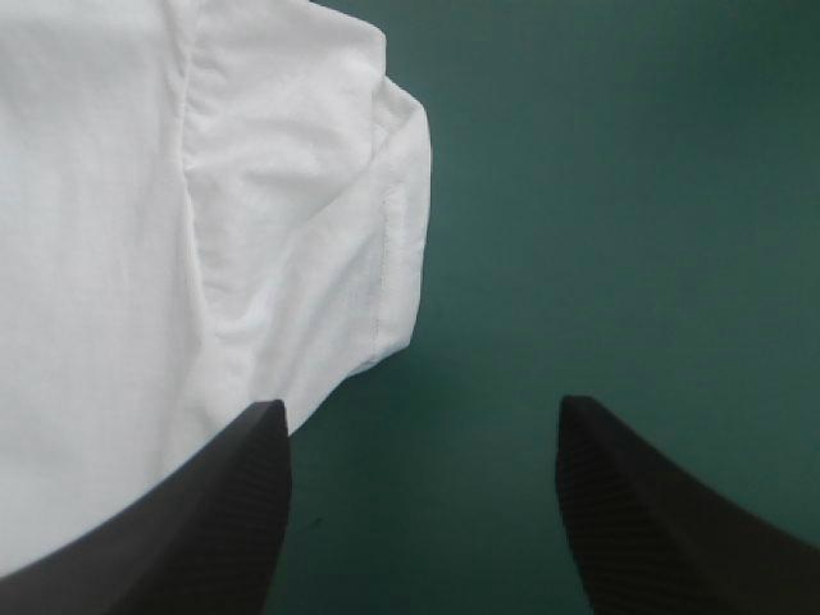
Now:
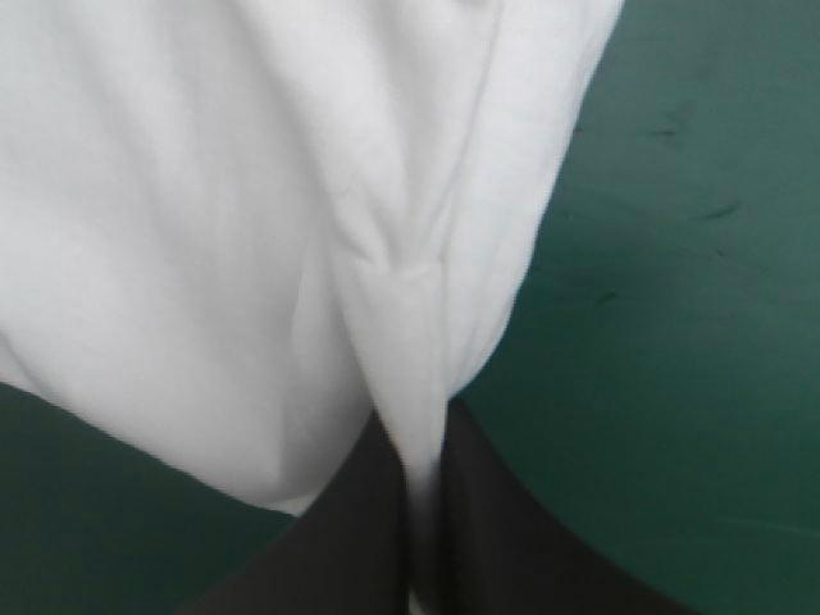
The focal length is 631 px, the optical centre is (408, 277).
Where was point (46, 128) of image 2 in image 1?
out of view
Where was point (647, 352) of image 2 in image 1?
[346, 549]
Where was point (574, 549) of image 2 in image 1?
on the gripper
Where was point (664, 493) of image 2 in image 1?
out of view
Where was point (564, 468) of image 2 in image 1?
out of view
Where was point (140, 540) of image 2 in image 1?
out of view
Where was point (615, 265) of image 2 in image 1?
[315, 502]
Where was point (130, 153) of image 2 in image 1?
[17, 504]
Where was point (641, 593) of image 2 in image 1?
on the gripper
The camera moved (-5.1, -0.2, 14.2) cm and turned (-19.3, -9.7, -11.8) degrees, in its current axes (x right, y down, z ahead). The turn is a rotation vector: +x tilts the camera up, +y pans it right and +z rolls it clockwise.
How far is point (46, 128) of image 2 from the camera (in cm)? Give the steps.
In image 1: out of view, so can't triangulate
Depth by eye ≈ 15.4 cm
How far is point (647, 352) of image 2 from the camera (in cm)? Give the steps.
In image 1: (346, 549)
Lens distortion: small
Without the rotation = (346, 549) rotated by (19.3, 9.7, 11.8) degrees = (425, 315)
Parallax in x = 425 - 647 = -222 px
Pixels from centre = 425 - 408 = 17 px
Depth = (focal length · move right - pixels from centre · move ahead) / parallax = (631 · (-5.1) - 17 · 14.2) / (-222) = (-3218.1 - 241.4) / (-222) = -3459.5 / (-222) = 15.6 cm
